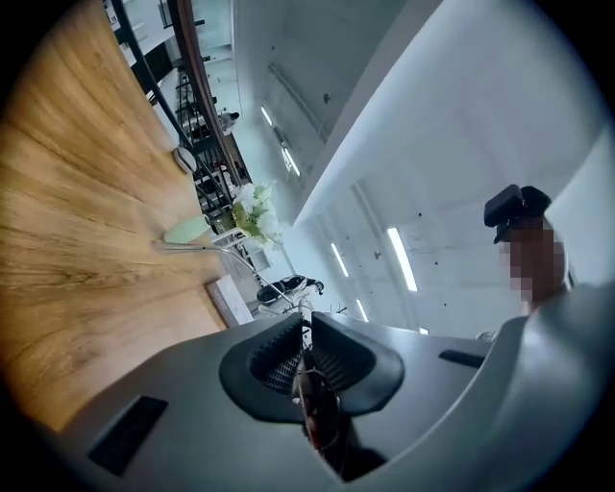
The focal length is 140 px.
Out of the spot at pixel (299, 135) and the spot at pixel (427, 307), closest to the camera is the spot at pixel (427, 307).
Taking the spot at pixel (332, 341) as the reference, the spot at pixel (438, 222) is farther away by 1.96 m.
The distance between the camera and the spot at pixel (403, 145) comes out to 1.92 m.
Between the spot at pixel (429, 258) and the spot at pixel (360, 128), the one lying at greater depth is the spot at pixel (429, 258).
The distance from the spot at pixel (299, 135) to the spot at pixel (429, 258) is 4.78 m.
